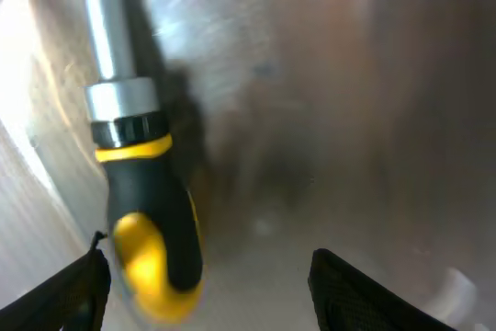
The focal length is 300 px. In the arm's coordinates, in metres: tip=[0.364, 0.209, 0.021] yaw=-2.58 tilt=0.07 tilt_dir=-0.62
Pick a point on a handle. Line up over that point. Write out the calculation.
Handle: pixel (151, 248)
Spot straight below the gripper: (209, 221)
Error right in the picture ≈ -0.019 m
Error up in the picture ≈ 0.008 m, after correcting for the viewing angle (in raw pixels, the point is below the landing spot)
Picture right, in the arm's axes = (cos(yaw), sin(yaw)) = (cos(-2.58), sin(-2.58)) = (-0.846, -0.533)
Picture up, in the arm's axes = (-sin(yaw), cos(yaw)) = (0.533, -0.846)
Move = error right × picture right + error up × picture up = -0.019 × (-0.846, -0.533) + 0.008 × (0.533, -0.846) = (0.020, 0.003) m
New position = tip + move = (0.364, 0.209) + (0.020, 0.003) = (0.384, 0.212) m
Length of the move = √(0.020² + 0.003²) = 0.02022 m
Already lined up (within 0.02 m)? 0.02022 ≥ 0.02, so no
